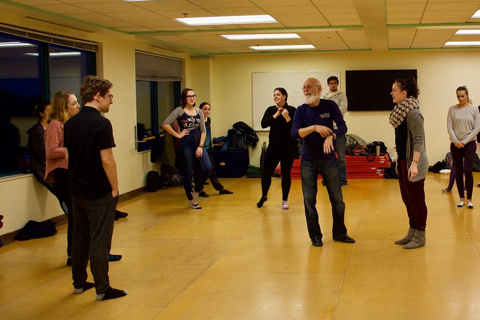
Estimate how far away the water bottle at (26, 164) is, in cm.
539.8
